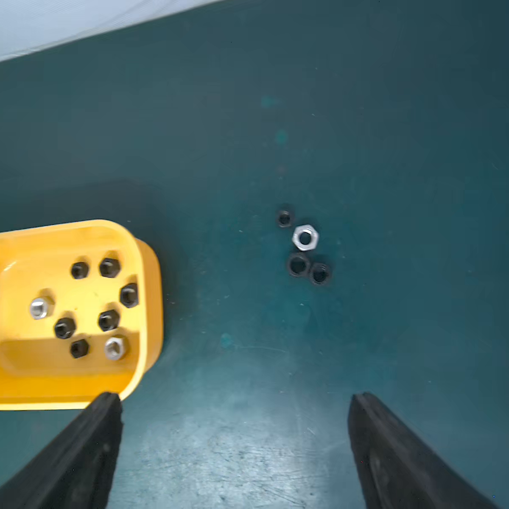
When the small black nut @ (108, 319) is pulled away from the silver nut @ (303, 232), which side of the small black nut @ (108, 319) goes first, right or left?
1: left
2: right
1
A hand sweeping in sideways from the left side of the frame would come level with which one first, the silver nut @ (303, 232) or the small black nut @ (108, 319)?
1: the small black nut
2: the silver nut
1
